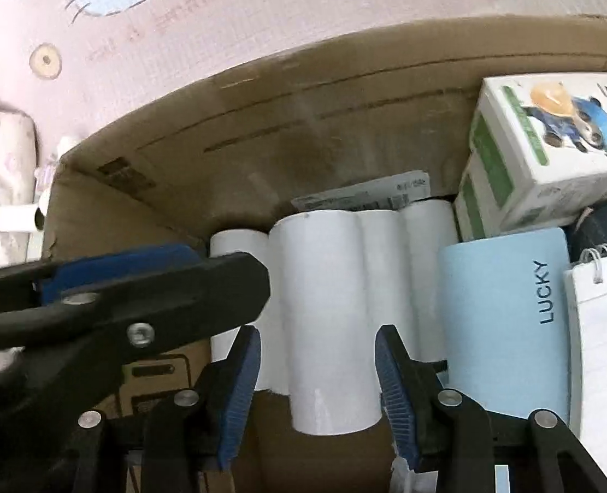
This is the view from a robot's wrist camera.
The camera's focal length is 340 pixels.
**Is the spot at pixel (436, 30) more than 2 inches from where the picture was taken?**
yep

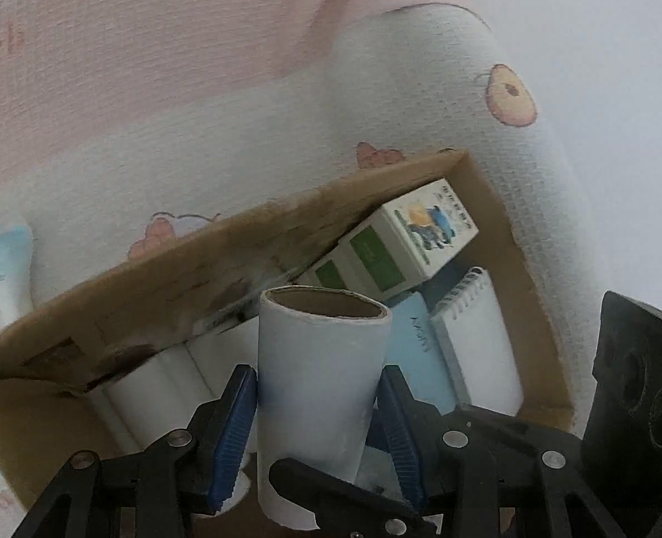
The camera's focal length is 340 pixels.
**Is the spot at pixel (353, 269) more than 10 inches from where the picture was taken?**
nope

